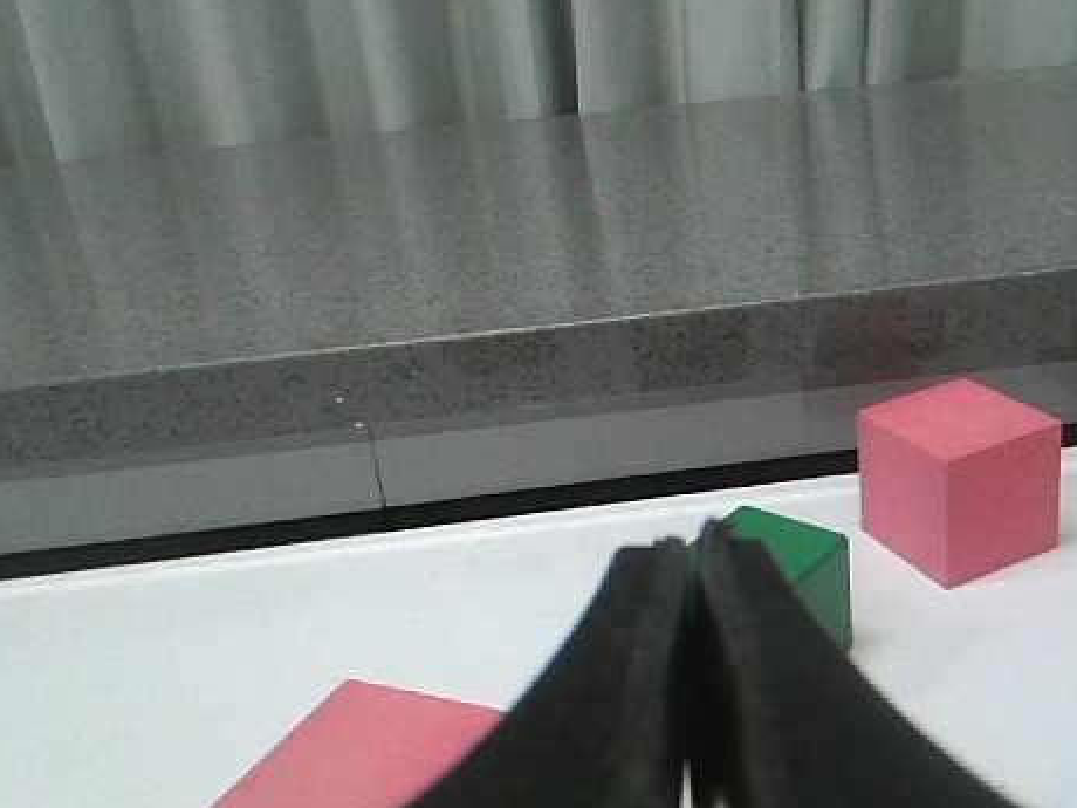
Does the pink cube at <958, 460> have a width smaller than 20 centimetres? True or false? true
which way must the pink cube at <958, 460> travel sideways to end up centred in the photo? left
